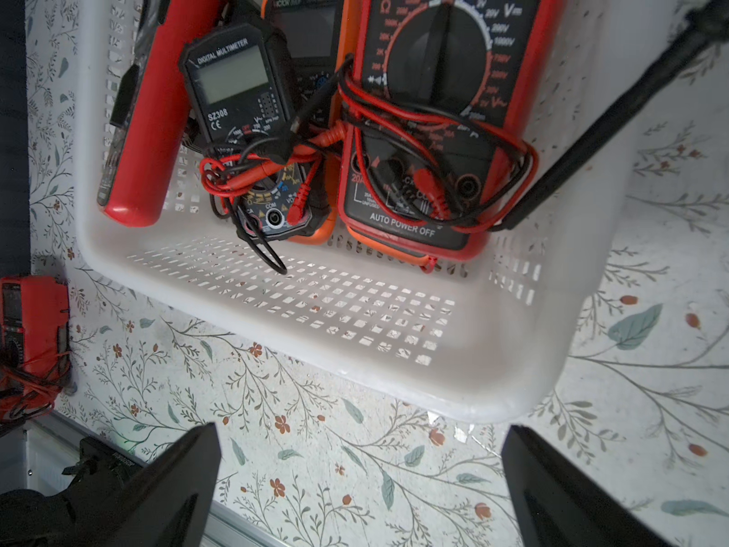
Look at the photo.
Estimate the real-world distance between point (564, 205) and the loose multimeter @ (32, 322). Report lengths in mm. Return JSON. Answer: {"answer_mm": 635}
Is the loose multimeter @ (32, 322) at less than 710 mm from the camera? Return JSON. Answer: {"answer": true}
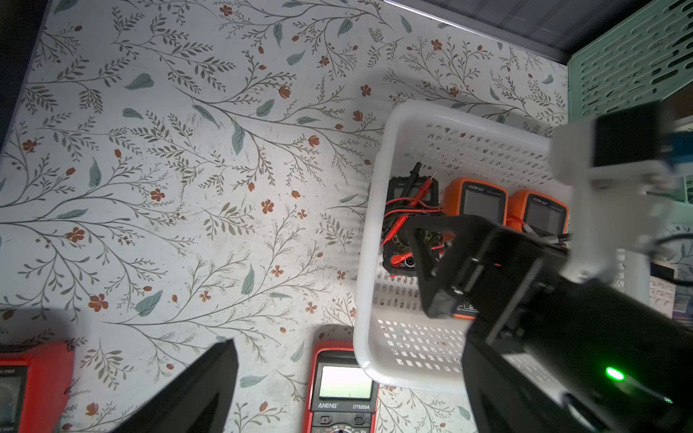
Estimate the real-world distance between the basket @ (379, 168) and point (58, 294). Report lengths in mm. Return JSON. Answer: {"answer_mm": 372}
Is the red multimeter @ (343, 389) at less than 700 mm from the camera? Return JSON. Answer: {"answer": true}
